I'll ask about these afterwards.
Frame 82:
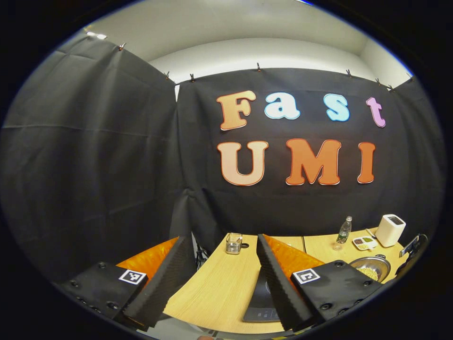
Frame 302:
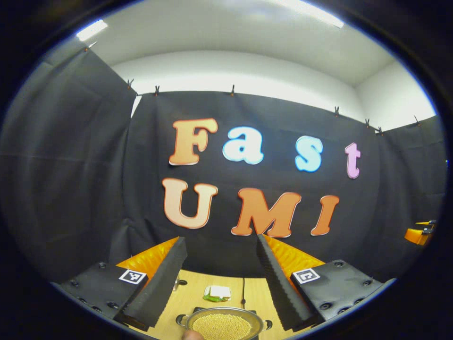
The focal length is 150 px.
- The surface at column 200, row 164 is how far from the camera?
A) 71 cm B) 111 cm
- A) 71 cm
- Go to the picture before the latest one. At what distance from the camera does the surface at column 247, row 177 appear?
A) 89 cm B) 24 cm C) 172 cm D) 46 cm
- A) 89 cm
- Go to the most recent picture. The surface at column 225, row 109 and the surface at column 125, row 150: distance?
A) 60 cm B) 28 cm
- A) 60 cm
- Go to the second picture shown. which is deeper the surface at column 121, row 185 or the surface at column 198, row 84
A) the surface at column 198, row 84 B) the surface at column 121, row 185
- A) the surface at column 198, row 84
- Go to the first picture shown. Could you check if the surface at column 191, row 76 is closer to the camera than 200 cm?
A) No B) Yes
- B) Yes
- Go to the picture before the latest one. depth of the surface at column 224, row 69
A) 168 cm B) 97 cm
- B) 97 cm
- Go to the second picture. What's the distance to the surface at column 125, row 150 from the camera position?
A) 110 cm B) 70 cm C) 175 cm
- B) 70 cm
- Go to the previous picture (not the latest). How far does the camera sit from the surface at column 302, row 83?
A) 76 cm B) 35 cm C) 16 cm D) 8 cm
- A) 76 cm
